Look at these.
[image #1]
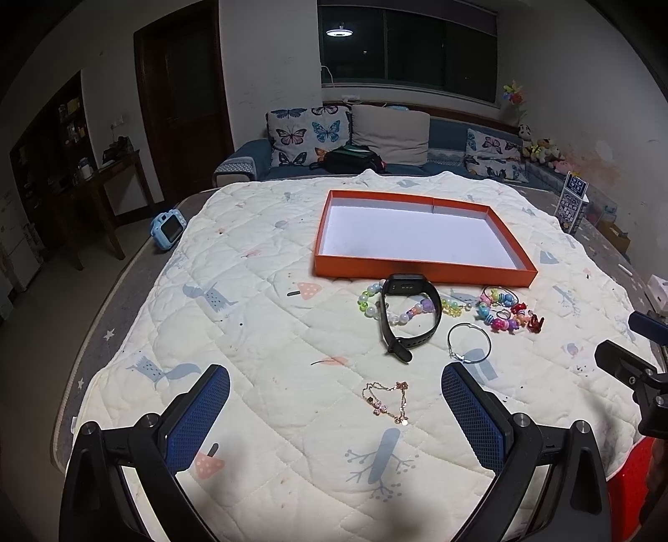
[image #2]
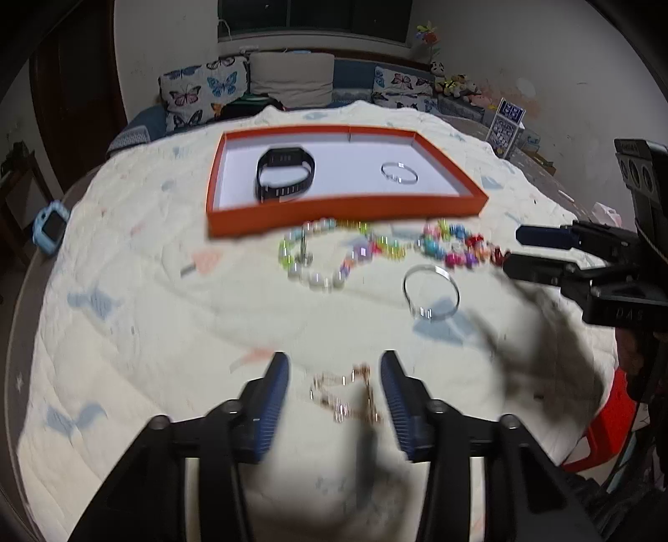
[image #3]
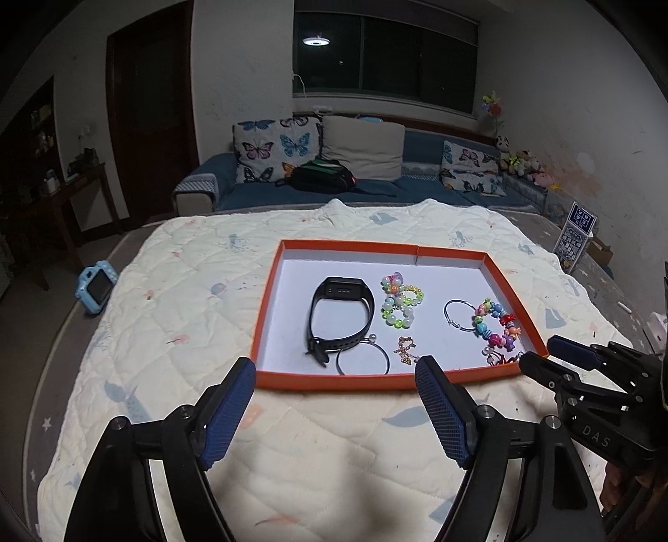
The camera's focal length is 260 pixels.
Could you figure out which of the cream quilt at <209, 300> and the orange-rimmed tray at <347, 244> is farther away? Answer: the orange-rimmed tray
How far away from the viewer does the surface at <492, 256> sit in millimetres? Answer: 375 mm
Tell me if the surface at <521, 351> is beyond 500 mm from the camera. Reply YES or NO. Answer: NO
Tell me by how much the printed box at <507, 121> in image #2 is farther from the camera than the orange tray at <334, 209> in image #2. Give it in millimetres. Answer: 145 mm
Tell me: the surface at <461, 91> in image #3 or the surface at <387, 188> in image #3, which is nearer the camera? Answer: the surface at <387, 188> in image #3
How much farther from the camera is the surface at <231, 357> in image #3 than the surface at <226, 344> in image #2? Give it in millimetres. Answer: 70 mm
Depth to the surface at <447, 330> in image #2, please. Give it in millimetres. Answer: 176 mm
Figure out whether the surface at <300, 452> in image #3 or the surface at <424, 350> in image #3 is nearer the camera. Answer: the surface at <300, 452> in image #3
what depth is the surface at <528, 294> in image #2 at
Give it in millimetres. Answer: 203 mm
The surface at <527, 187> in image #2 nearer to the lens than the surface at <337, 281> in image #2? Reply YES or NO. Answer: NO
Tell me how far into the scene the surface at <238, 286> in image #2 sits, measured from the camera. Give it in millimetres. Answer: 182 mm
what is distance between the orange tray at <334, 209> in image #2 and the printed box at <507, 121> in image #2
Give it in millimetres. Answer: 488 mm
